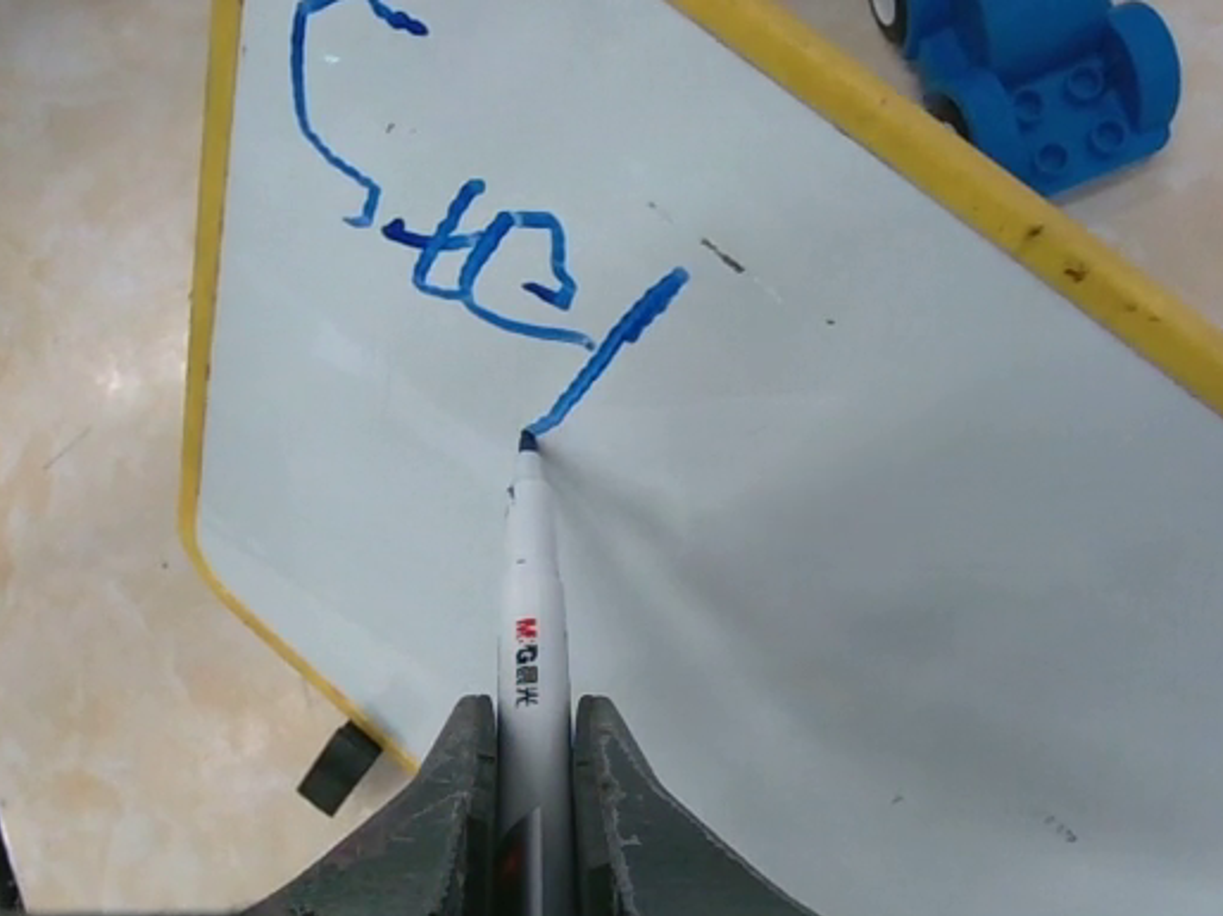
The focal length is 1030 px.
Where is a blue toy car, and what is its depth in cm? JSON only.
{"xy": [1052, 72], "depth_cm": 27.4}
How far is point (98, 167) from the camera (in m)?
0.324
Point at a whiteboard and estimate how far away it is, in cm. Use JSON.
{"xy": [1045, 684], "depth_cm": 14.9}
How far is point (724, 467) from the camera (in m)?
0.160
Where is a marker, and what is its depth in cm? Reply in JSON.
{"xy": [534, 691], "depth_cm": 13.8}
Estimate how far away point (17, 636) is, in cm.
32.0
